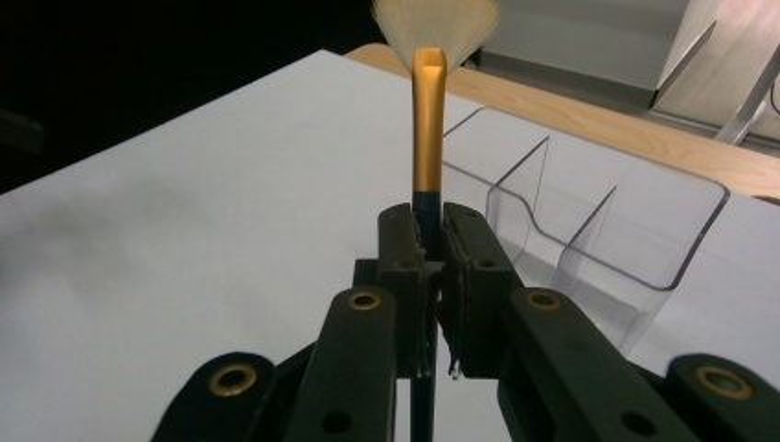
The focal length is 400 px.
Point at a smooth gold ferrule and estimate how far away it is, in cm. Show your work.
Position in the image: (429, 63)
Edge pixels: (429, 48), (429, 190)
Size in pixels = 190 - 48 = 142 px
Physical size: about 3.2 cm
Distance from the camera = focal length * physical size / size in pixels = 400 * 3.2 / 142 = 9.0 cm
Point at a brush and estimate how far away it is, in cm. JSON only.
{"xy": [435, 30], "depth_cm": 9.0}
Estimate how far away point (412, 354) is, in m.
0.08
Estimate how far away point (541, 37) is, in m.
1.62
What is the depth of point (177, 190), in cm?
37.7
